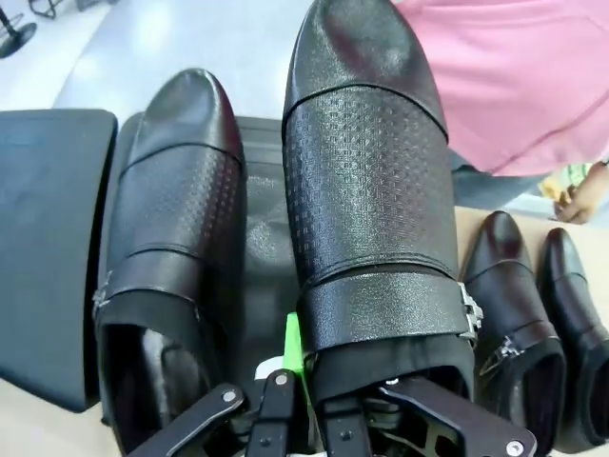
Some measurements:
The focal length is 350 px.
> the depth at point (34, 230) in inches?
8.7
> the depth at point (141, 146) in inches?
8.0
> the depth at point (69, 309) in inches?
8.7
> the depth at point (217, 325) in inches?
6.4
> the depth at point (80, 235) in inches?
8.8
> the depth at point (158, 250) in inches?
6.3
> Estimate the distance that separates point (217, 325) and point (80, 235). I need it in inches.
5.8
